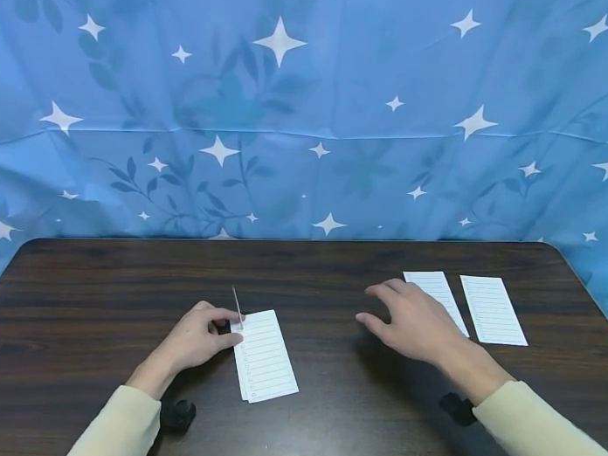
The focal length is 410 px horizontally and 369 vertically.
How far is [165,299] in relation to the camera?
66.4 centimetres

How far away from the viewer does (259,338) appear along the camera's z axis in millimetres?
606

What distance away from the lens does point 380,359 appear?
1.957ft

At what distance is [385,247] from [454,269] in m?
0.124

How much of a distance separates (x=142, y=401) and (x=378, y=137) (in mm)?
492

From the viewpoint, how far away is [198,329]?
0.541 meters

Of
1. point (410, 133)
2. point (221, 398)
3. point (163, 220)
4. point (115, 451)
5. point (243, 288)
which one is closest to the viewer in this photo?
point (115, 451)

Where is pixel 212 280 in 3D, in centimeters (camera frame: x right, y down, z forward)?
(-15.8, 10.0, 70.1)

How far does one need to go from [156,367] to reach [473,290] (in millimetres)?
515

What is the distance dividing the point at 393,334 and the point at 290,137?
0.339m

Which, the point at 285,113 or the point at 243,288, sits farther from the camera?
the point at 243,288

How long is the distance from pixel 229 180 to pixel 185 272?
0.649ft

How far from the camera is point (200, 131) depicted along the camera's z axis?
62.0 cm

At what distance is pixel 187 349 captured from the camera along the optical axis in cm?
51.1

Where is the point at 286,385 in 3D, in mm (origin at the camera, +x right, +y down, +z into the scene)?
(-24, 240, 566)

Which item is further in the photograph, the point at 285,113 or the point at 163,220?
the point at 163,220

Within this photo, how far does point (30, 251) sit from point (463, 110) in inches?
30.82

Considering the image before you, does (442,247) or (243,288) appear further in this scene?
(442,247)

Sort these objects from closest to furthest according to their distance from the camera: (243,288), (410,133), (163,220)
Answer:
(410,133)
(243,288)
(163,220)

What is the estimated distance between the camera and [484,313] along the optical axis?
0.676 meters

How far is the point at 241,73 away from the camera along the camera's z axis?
539mm

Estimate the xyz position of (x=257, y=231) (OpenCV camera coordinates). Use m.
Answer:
(-0.090, 0.007, 0.778)

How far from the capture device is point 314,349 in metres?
0.604
